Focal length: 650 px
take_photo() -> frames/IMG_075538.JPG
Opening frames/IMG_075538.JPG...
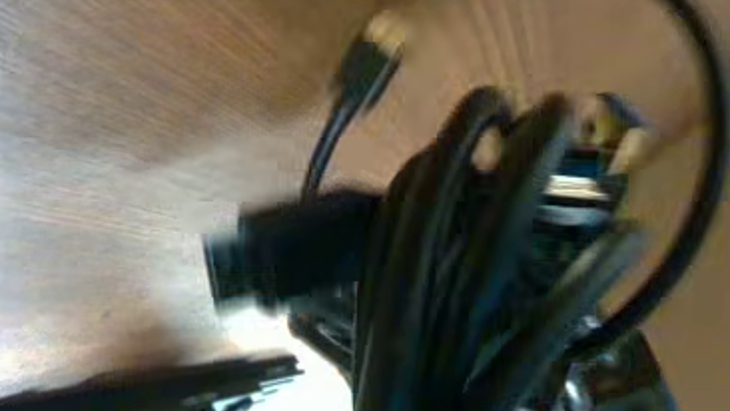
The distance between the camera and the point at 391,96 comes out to 30.9 cm.
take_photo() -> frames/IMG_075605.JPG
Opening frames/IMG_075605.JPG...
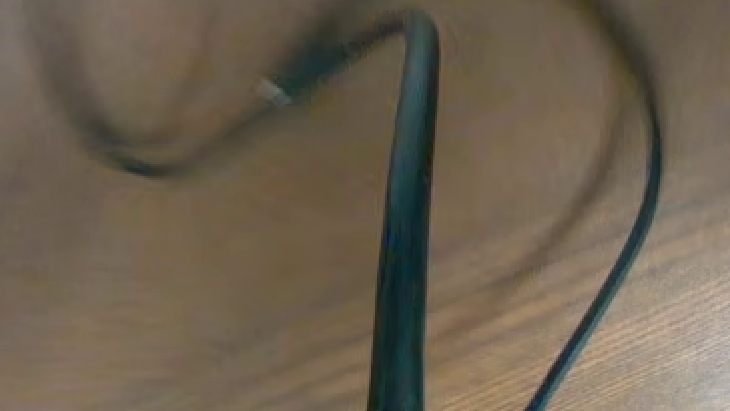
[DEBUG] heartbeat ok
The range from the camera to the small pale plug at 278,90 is 30.4 cm.
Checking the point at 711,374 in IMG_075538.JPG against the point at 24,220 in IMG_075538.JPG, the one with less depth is the point at 24,220 in IMG_075538.JPG.
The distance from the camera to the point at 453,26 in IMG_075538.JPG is 28.8 cm.
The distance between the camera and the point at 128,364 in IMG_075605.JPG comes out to 29.5 cm.
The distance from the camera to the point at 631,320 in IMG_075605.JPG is 25.9 cm.
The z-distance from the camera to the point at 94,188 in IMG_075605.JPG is 31.2 cm.
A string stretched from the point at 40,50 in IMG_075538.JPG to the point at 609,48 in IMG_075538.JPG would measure 34.6 cm.
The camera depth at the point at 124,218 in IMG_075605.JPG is 30.7 cm.
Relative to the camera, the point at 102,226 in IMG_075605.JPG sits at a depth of 30.9 cm.
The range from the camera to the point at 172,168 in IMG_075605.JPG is 30.7 cm.
